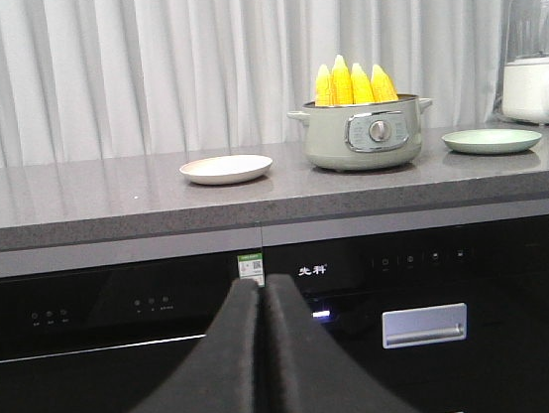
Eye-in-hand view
true distance point x=440, y=130 to point x=403, y=291 = 0.66 m
point x=450, y=85 depth from viewpoint = 1.47 m
real distance the light green plate near x=491, y=142 to the pale green electric pot near x=362, y=135 = 0.37 m
